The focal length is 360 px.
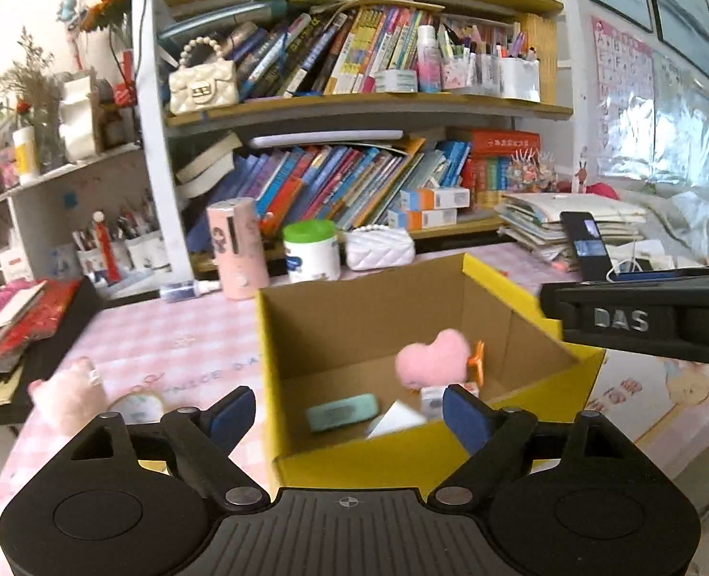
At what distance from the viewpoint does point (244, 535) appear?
46 millimetres

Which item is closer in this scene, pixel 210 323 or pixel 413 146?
pixel 210 323

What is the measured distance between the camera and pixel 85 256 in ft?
2.35

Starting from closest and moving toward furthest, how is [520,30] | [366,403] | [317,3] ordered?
[366,403], [317,3], [520,30]

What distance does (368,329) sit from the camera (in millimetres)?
406

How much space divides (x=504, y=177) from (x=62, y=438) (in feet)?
3.35

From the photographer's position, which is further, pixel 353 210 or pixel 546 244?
pixel 353 210

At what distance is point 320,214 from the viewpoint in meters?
0.75

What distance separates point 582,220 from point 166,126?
0.78 meters

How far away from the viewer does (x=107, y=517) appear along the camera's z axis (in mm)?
43

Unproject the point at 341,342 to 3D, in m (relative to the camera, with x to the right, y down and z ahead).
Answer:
(-0.015, 0.062, 0.403)

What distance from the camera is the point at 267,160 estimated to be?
0.68 m

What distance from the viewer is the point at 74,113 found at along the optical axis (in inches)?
16.37

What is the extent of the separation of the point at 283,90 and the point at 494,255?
54.8 cm

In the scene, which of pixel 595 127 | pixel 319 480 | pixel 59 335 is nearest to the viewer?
pixel 319 480

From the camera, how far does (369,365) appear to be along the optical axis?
0.42 meters

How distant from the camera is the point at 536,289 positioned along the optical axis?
56.3cm

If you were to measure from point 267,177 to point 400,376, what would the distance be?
513mm

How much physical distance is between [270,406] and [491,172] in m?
0.85

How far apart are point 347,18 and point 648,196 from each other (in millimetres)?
1296

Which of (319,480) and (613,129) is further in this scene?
(613,129)

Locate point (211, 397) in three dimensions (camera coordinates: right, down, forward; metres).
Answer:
(-0.167, 0.126, 0.382)

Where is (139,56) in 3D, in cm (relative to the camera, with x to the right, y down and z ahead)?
(-37.0, -40.9, 44.4)
